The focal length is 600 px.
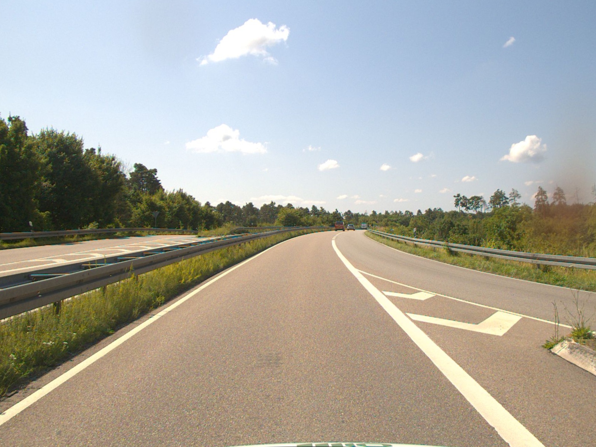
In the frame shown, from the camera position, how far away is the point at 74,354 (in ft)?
22.7

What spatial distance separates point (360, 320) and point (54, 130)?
48174 millimetres

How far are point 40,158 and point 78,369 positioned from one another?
123 ft

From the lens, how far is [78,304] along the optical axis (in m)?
8.77

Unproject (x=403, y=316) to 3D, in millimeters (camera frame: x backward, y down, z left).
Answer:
(-9810, 1445, -1726)

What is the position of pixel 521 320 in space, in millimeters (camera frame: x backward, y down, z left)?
(-9546, 1481, -3573)

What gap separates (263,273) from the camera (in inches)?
702

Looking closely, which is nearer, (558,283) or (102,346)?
(102,346)

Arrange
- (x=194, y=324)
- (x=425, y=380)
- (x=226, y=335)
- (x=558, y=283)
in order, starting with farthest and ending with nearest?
1. (x=558, y=283)
2. (x=194, y=324)
3. (x=226, y=335)
4. (x=425, y=380)

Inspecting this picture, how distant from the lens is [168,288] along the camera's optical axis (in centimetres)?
1261

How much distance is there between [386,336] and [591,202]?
59814 millimetres

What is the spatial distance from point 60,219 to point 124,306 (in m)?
45.4

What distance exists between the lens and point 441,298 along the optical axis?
483 inches

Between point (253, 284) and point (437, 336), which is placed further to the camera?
point (253, 284)

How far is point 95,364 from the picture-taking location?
6310mm

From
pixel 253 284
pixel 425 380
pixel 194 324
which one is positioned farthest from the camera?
pixel 253 284

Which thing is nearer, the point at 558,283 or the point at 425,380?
the point at 425,380

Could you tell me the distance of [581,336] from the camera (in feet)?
26.7

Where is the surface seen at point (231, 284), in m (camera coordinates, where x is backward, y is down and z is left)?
(-14.51, 1.39, 1.60)

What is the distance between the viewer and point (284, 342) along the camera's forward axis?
757 cm

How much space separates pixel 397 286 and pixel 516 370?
8.41 m

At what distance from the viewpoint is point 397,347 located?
7306mm

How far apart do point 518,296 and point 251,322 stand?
692 cm
